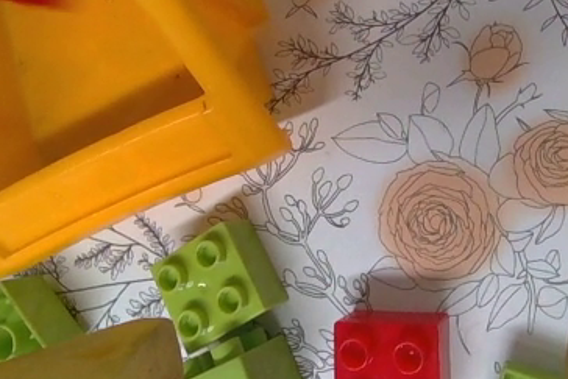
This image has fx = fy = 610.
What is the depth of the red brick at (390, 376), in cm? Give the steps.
Physical span: about 3.3 cm
Endpoints: (334, 376), (445, 376)
Apparent span = 445 - 334 = 111 px
Depth = focal length * physical span / apparent span = 610 * 3.3 / 111 = 18.1 cm
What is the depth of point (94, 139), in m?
0.231
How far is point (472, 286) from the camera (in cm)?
19.0
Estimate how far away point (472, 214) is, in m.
0.193
